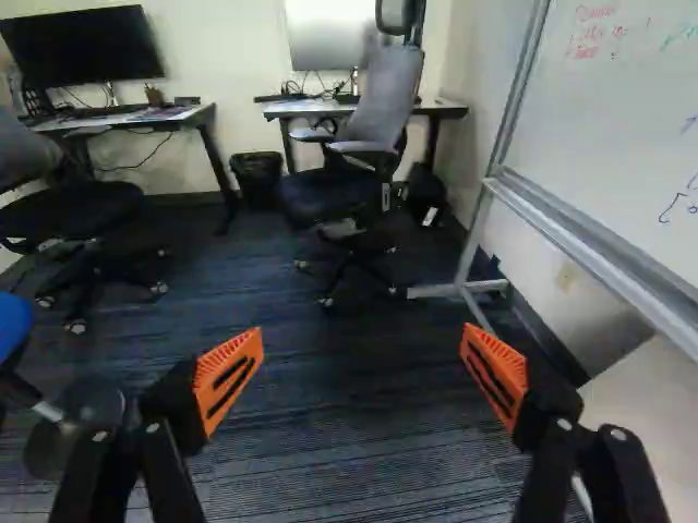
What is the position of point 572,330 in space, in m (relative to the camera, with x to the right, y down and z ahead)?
(0.841, 0.231, 1.014)

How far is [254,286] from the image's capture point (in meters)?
1.465

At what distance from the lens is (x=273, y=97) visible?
5.951 feet

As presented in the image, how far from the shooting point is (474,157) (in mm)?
1635

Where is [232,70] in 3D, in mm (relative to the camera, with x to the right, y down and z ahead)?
(-850, -1364, 1728)

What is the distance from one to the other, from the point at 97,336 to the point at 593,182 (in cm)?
194.3

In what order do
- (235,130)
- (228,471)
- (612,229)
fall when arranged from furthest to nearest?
1. (235,130)
2. (228,471)
3. (612,229)

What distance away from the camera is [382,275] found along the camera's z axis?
4.767 ft

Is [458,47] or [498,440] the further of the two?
[458,47]

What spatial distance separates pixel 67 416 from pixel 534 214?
159.5cm

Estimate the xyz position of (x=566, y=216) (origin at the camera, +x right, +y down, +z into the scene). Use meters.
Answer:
(0.540, -0.146, 0.670)

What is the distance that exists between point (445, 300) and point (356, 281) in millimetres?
495

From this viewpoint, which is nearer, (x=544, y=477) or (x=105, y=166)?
(x=544, y=477)

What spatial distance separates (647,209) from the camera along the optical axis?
0.491 metres

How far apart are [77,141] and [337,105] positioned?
55.13 inches

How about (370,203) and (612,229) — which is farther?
(370,203)

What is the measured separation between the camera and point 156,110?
1.618 m

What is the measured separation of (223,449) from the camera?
33.87 inches

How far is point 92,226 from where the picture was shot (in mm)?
1068

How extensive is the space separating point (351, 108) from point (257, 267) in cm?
113.2

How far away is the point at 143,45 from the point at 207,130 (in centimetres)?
52.0

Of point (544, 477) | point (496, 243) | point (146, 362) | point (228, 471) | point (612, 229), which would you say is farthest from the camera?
point (496, 243)

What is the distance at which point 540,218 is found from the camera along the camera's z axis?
71.4 cm
